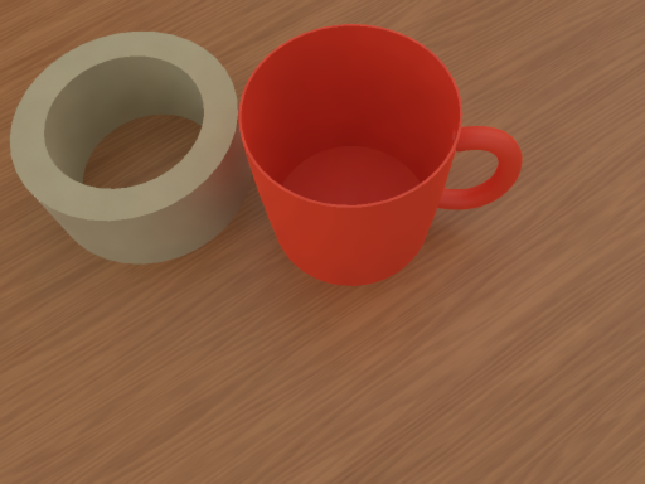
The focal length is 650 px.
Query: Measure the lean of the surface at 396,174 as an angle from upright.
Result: about 90°
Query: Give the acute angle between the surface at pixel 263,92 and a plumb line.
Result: about 1°
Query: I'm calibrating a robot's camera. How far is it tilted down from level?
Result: about 65°
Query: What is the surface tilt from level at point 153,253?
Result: about 90°
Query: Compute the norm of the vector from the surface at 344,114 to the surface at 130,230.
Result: about 11.8 centimeters
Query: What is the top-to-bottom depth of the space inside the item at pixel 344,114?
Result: about 8.5 centimeters
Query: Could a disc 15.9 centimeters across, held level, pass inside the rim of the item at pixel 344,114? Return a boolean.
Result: false
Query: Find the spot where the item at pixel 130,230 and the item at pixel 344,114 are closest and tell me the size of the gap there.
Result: about 1.3 centimeters
